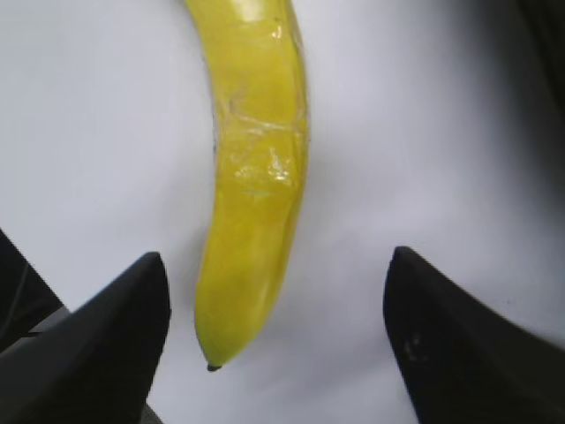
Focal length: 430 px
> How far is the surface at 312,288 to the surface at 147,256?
Approx. 3.5in.
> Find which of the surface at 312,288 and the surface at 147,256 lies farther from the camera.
The surface at 312,288.
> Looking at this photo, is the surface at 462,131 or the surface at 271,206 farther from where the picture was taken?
The surface at 462,131.
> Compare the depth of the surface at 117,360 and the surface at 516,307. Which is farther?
The surface at 516,307.
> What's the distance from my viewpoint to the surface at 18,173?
Approx. 7.0in.
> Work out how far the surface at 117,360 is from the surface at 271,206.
Approx. 2.7in.
